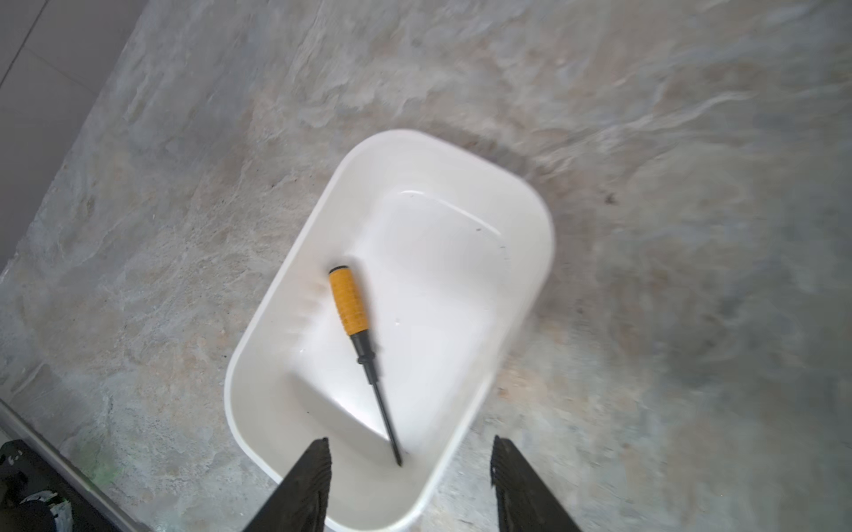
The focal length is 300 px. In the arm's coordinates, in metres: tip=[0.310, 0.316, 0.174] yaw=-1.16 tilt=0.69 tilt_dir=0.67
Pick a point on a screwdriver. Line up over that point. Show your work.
Screwdriver: at (344, 289)
Spot straight below the gripper: (451, 380)
Gap right in the picture ≈ -0.091 m
Gap up in the picture ≈ 0.072 m
Picture right, in the arm's axes = (cos(yaw), sin(yaw)) = (cos(-1.16), sin(-1.16)) = (0.399, -0.917)
Picture up, in the arm's axes = (-sin(yaw), cos(yaw)) = (0.917, 0.399)
Move = gap right × picture right + gap up × picture up = -0.091 × (0.399, -0.917) + 0.072 × (0.917, 0.399) = (0.030, 0.112) m
Goal = tip + move = (0.310, 0.316) + (0.030, 0.112) = (0.340, 0.428) m
Distance to move = √(0.030² + 0.112²) = 0.116 m
Lined up before the move (within 0.02 m)? 0.116 ≥ 0.02, so no
